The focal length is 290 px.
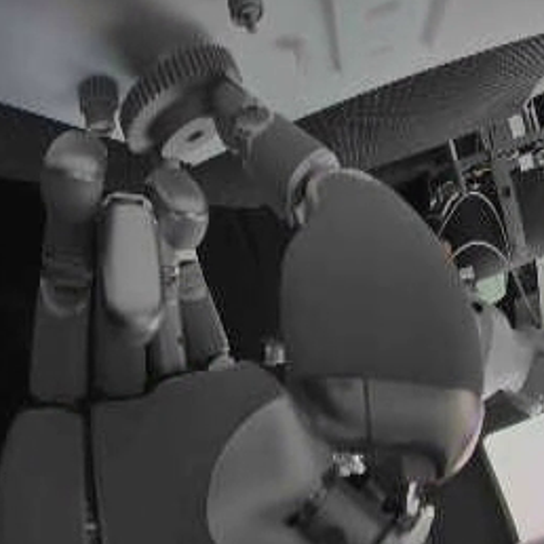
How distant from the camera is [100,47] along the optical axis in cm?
9.3

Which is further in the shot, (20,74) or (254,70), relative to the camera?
(254,70)

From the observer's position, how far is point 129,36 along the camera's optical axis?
94mm

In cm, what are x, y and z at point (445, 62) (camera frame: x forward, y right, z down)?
(19.3, 15.6, -13.4)

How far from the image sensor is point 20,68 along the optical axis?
8.0cm

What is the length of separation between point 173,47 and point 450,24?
17.6cm

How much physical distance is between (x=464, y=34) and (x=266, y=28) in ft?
0.516

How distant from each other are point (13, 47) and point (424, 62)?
0.271m

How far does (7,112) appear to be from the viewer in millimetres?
107

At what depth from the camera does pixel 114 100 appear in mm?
119

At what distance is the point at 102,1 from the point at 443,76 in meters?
0.288

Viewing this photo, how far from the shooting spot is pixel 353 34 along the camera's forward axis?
0.131m

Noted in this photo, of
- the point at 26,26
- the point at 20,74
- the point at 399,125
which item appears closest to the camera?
the point at 26,26

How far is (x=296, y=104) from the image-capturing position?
21.4 cm

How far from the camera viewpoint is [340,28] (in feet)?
0.403

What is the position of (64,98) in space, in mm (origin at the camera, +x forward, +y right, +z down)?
(114, -113, -72)

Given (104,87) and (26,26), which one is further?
(104,87)

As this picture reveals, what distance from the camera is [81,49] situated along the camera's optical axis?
0.292 ft

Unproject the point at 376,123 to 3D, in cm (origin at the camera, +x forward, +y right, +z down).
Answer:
(32.5, 13.5, -14.4)

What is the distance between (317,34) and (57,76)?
0.140m

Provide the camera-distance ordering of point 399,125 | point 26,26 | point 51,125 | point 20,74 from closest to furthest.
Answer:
point 26,26 → point 20,74 → point 51,125 → point 399,125

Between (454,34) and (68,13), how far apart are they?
0.234m

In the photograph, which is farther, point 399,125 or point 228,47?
point 399,125
